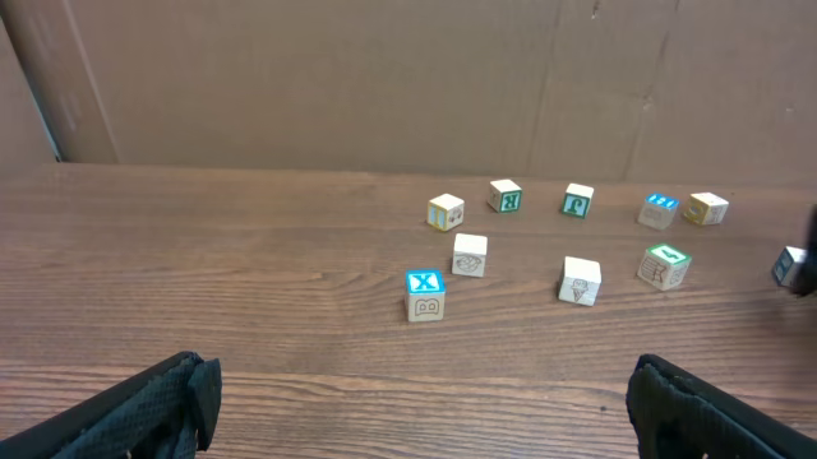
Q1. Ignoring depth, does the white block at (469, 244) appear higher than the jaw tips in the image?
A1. yes

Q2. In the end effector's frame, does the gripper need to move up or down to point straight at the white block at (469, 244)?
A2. down

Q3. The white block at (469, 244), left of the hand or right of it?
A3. right

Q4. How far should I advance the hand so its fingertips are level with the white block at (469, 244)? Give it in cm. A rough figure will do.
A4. 28 centimetres

